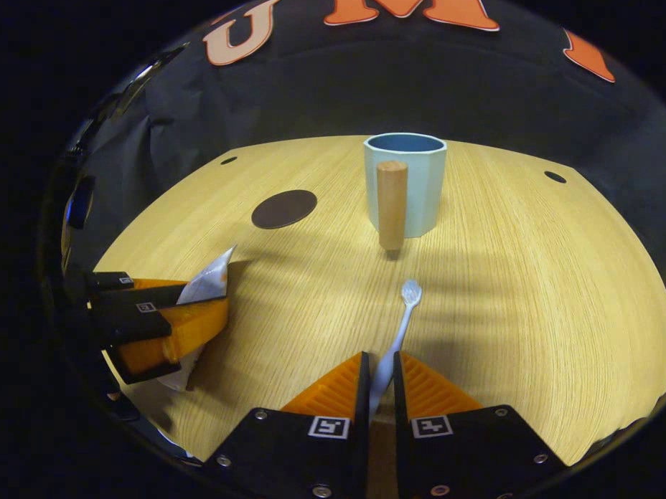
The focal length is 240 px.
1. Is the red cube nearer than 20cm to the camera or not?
No red cube in view, so I can't say.
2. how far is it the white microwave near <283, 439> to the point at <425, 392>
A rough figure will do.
I don't see any white microwave in this image.
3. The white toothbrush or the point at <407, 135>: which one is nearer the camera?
The white toothbrush.
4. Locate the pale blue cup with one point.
<405, 183>
